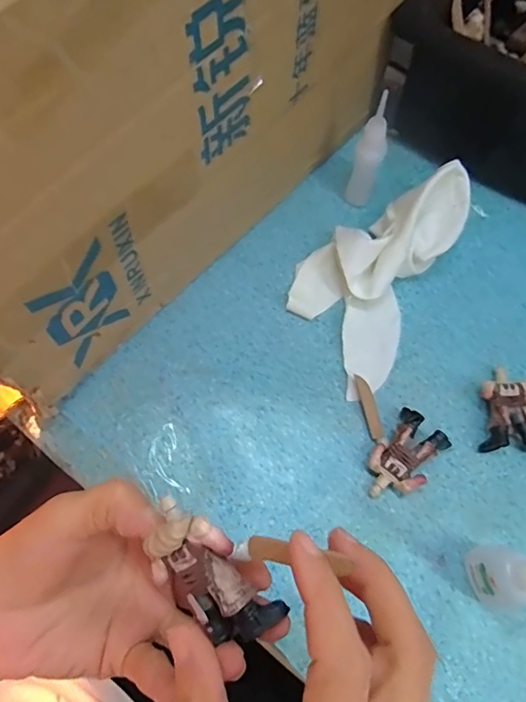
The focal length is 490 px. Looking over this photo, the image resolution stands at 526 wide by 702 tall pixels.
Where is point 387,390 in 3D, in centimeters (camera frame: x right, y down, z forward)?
(8.7, 2.9, 34.5)

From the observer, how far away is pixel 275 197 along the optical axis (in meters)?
0.404

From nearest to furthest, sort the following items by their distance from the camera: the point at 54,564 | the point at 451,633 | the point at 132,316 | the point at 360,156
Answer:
the point at 54,564, the point at 451,633, the point at 132,316, the point at 360,156

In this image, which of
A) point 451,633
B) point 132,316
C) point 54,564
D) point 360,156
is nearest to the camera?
point 54,564

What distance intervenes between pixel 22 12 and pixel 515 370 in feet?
1.104

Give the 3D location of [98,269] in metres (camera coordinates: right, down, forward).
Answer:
(-0.091, -0.043, 0.277)

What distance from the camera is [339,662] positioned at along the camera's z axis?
12.9 centimetres

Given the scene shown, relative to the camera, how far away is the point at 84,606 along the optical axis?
0.675 feet

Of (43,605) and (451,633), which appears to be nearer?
(43,605)

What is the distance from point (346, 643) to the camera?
0.132 meters

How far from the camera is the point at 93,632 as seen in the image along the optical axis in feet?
0.651

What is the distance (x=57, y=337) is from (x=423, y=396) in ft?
0.792

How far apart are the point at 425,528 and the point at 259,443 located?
11.9 centimetres

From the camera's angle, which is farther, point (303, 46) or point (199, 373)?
point (199, 373)

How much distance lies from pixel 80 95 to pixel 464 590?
0.325m

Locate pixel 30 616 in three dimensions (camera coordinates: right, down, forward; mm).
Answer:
(-97, 111, 194)

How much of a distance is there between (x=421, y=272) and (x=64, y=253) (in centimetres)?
25.9

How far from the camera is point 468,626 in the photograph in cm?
28.1

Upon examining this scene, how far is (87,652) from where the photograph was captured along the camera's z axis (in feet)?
0.637

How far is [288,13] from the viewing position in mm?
273

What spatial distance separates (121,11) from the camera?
0.641 ft

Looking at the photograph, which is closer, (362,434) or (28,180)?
(28,180)

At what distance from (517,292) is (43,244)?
32.5cm
